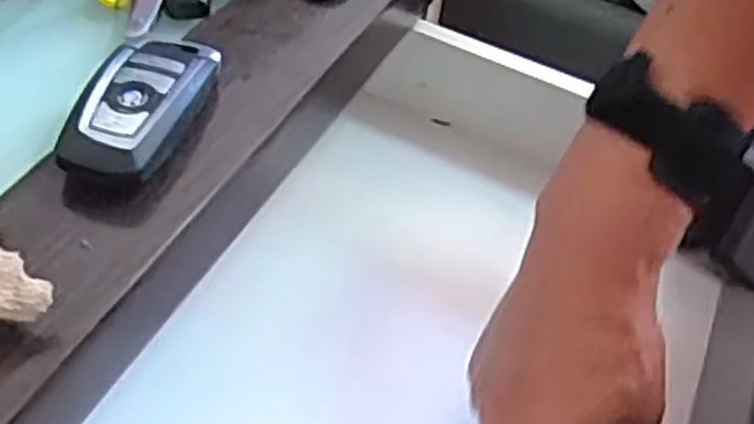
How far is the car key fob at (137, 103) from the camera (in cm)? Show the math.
Opposite edges: (179, 41), (93, 180)
Actual size ≈ 5.9 cm
Size in the image = √((179 − 93)² + (180 − 41)²) = 163 px
Focal length ≈ 890 px
Distance from the camera = focal length × actual size / size in the image = 890 × 5.9 / 163 = 32.2 cm
